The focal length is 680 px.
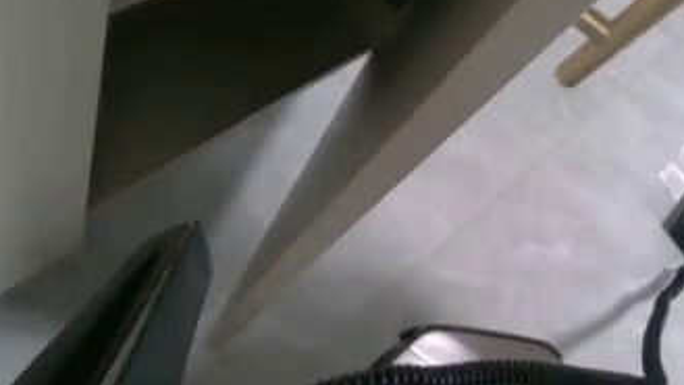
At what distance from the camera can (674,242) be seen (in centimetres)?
108.6

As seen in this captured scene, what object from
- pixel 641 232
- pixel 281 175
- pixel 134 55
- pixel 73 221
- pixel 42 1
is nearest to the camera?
pixel 42 1

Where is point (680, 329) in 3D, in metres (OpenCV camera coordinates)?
(0.552, 0.220, 1.029)

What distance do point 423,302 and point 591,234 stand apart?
0.339m

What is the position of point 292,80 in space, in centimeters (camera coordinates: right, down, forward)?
(-4.9, -11.7, 74.4)

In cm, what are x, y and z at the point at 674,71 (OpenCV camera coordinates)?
(63.2, -22.9, 125.0)

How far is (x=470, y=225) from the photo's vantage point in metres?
0.919

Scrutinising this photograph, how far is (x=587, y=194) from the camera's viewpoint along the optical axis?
104.4 cm

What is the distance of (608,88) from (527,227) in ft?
1.175

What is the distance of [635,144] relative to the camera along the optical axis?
1130mm

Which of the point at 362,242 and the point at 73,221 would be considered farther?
the point at 362,242

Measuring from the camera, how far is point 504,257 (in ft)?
3.025

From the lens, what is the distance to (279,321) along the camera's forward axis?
0.772 meters

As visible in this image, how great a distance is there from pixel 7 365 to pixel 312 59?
17.05 inches

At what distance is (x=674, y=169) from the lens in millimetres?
1157

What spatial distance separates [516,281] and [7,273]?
0.626 meters

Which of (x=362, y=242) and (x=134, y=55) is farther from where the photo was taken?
(x=362, y=242)

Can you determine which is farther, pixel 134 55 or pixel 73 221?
pixel 134 55

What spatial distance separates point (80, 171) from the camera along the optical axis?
0.473m

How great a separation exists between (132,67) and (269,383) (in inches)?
13.82

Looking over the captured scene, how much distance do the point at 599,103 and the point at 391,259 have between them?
522 mm

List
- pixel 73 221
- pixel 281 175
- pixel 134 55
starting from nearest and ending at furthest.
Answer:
pixel 73 221
pixel 134 55
pixel 281 175

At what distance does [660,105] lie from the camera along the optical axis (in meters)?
1.198
